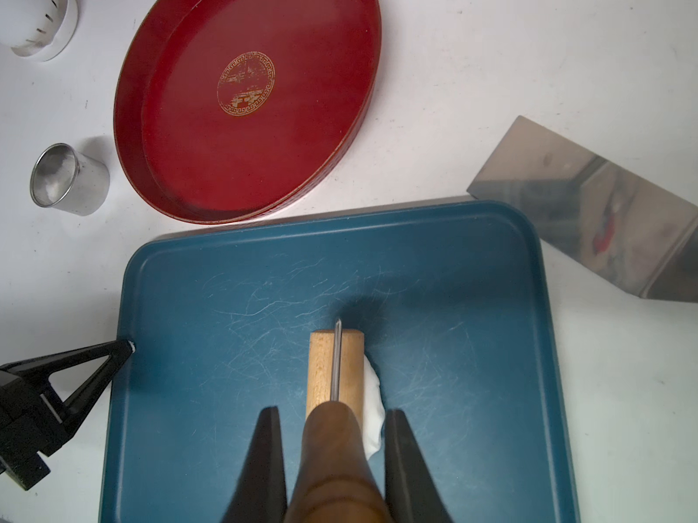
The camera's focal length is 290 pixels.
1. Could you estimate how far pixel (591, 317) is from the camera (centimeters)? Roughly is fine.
Roughly 20 cm
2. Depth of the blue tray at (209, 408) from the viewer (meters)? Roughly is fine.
Roughly 0.27 m
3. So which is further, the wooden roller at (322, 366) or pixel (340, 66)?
Pixel (340, 66)
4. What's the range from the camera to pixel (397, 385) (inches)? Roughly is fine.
Roughly 9 in
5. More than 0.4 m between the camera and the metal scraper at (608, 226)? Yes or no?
No
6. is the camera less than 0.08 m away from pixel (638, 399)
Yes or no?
No
